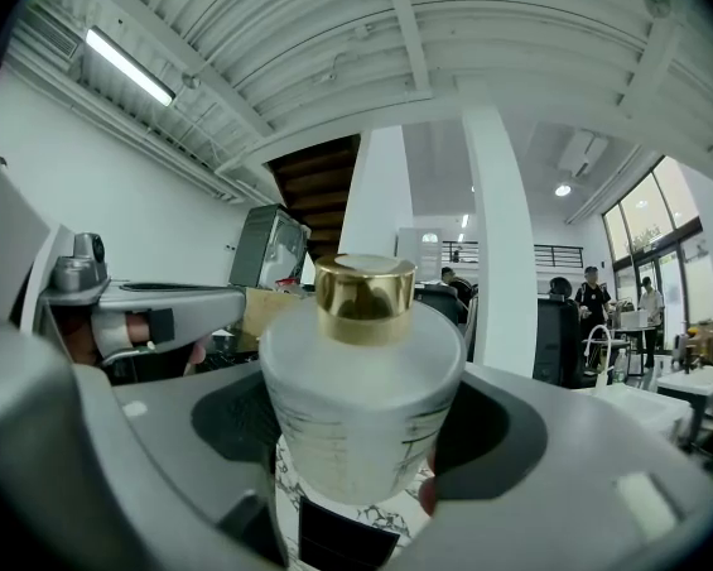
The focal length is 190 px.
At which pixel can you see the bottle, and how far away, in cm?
(357, 393), 6.1 cm

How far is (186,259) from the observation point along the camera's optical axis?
235.0 cm

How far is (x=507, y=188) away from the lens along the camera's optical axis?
2.219 feet

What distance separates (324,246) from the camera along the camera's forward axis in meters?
2.90

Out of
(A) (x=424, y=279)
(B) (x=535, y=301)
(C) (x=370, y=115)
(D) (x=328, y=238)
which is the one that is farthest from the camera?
(D) (x=328, y=238)

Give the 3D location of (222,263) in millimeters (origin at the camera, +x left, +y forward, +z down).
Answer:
(2281, 2891, -340)

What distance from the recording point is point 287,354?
0.07 meters

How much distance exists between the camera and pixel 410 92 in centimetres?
95.4

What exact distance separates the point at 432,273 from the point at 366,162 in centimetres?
131.3

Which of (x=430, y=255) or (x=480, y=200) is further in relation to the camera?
(x=430, y=255)

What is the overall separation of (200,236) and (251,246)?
1.70m

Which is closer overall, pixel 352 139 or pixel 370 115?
pixel 370 115

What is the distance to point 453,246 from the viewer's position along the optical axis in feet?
18.18

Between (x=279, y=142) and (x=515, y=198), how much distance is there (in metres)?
2.06

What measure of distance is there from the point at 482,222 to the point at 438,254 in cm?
129.2

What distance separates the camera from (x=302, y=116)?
1454mm

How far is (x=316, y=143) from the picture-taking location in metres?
1.56

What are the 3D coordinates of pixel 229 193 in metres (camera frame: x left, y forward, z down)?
(2.029, 2.512, -1.400)
